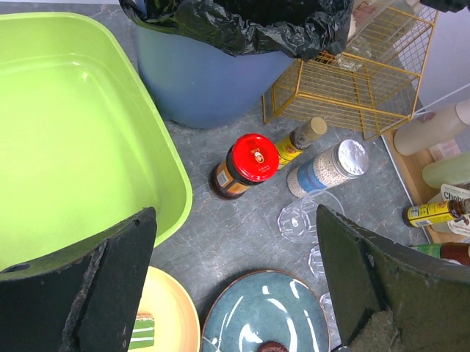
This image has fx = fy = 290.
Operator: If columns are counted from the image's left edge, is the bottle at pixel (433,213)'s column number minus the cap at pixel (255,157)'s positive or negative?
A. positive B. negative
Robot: A
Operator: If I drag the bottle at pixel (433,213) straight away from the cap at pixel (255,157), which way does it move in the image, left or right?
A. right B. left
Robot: A
